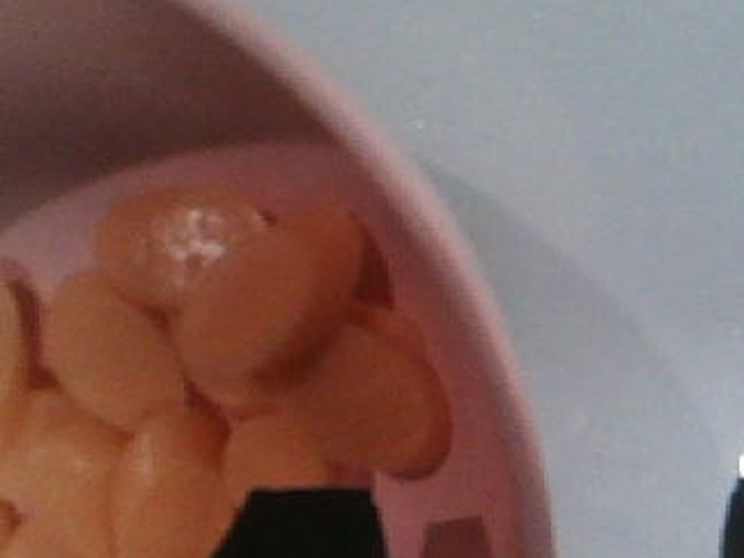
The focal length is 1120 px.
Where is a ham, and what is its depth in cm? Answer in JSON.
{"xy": [143, 403], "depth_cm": 15.4}
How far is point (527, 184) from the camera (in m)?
0.16
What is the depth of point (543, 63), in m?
0.16
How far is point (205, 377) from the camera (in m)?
0.15
